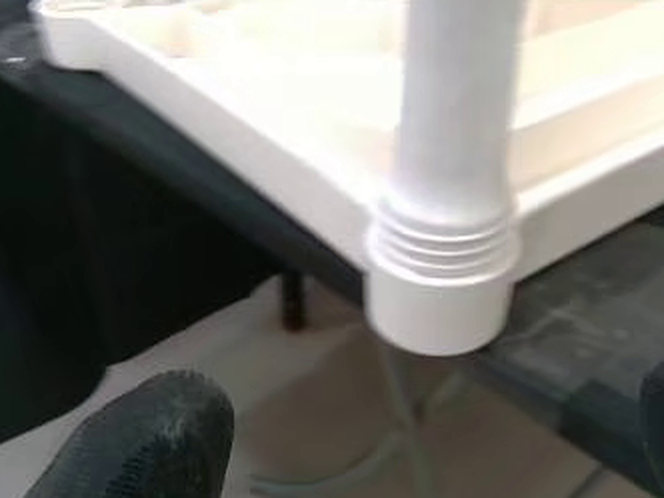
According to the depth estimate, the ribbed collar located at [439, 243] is 28 cm from the camera.
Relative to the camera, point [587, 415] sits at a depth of 27 cm.
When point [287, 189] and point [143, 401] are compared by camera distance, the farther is point [287, 189].
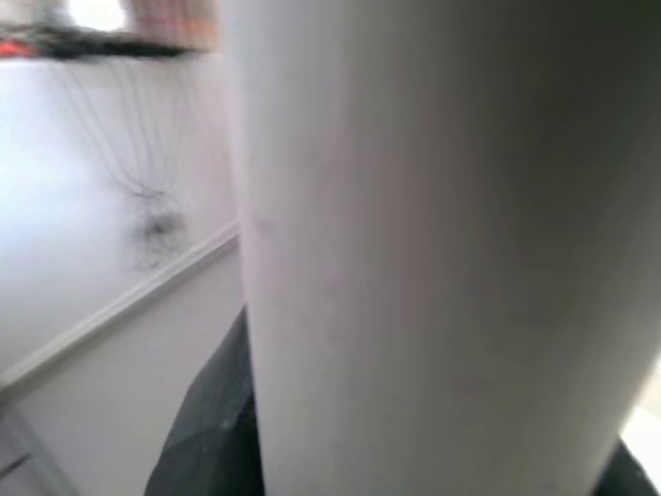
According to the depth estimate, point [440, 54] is 5 cm from the camera.
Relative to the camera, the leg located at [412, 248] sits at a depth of 5 cm.
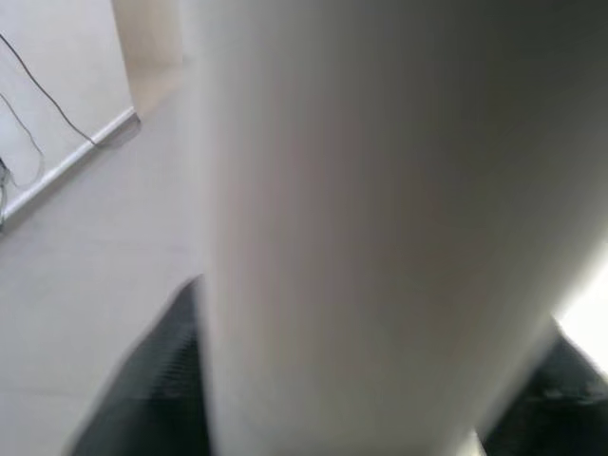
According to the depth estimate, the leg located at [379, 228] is 5 cm from the camera.
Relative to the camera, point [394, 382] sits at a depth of 6 cm.
